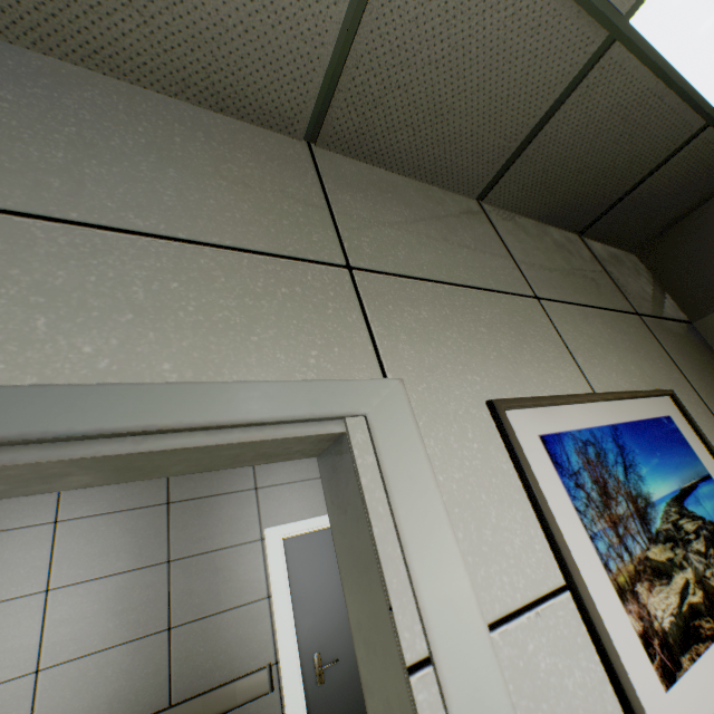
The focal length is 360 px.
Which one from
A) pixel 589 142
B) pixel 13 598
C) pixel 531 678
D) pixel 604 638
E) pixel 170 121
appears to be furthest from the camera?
pixel 13 598

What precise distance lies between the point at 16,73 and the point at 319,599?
4.02 meters

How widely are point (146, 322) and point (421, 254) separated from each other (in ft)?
3.31

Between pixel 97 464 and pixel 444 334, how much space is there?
988mm

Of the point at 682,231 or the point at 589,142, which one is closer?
the point at 589,142

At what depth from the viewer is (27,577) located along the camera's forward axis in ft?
8.84

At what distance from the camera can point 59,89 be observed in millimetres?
1008

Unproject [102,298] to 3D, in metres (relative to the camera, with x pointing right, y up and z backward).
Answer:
(-0.53, 0.12, -0.75)

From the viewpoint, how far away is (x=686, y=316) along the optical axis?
2.60m

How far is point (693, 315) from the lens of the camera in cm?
256

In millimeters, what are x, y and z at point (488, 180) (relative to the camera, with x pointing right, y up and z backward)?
(684, 923, -1863)

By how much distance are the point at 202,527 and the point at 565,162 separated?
12.9 feet

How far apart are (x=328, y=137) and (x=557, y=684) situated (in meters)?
1.83

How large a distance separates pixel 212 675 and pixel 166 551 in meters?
1.02

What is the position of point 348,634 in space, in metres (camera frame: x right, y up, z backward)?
(-0.08, -2.65, -3.41)

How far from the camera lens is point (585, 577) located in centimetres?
92

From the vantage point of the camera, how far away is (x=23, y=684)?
2430mm

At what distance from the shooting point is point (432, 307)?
1258 mm

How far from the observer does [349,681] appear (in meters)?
3.22

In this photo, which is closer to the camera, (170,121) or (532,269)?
(170,121)

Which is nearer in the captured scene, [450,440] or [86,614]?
[450,440]

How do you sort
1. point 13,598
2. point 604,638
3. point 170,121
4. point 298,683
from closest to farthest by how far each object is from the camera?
point 604,638 < point 170,121 < point 13,598 < point 298,683

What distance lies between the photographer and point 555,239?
87.1 inches
